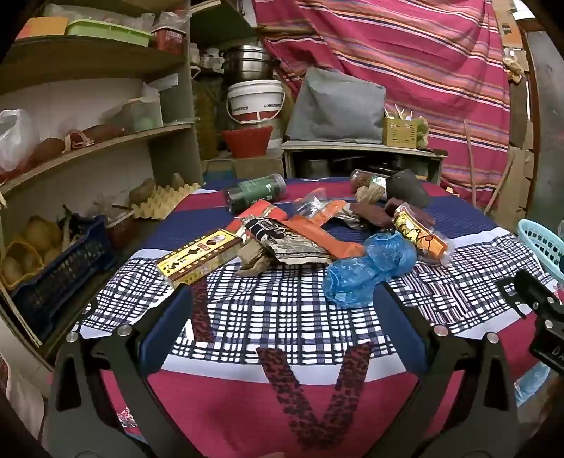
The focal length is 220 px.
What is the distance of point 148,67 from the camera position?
1.824 feet

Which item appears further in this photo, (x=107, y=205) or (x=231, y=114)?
(x=231, y=114)

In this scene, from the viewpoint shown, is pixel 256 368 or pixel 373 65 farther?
pixel 373 65

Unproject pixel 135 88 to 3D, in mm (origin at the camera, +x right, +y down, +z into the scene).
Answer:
(-610, -567, 622)

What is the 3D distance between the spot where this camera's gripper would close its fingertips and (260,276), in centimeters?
13.6

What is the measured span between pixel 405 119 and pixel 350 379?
1.035 metres

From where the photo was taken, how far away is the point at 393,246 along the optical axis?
22.1 centimetres

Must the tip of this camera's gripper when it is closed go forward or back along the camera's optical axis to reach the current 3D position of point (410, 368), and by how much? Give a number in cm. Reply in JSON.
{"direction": "back", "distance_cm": 6.9}

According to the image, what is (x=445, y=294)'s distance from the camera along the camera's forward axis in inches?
7.41

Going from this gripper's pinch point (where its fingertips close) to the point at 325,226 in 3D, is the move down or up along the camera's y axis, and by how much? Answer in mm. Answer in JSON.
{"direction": "up", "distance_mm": 32}

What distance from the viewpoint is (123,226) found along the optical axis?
48.5cm

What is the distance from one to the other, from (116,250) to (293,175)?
0.774 meters

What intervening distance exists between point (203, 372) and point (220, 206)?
36.8cm

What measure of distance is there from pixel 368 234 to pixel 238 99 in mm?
964

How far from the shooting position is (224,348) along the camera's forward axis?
16.9cm

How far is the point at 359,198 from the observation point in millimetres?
374

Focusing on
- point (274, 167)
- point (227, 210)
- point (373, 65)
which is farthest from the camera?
point (373, 65)

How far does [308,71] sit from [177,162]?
0.739 meters

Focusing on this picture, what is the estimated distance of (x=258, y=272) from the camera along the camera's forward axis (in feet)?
0.829

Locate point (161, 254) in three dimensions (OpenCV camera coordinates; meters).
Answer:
(-0.186, 0.046, 0.298)

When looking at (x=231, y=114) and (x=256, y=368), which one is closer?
(x=256, y=368)

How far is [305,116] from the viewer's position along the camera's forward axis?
0.977 metres

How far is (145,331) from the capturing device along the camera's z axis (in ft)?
0.211

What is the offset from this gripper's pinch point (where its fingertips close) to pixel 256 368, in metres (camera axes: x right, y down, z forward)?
(-0.021, 0.083, 0.019)

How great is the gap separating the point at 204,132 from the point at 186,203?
552mm

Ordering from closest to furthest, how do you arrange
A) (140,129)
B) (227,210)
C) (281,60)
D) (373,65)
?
(227,210) → (140,129) → (373,65) → (281,60)

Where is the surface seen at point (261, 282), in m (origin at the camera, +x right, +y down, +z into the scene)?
(-0.024, 0.068, 0.248)
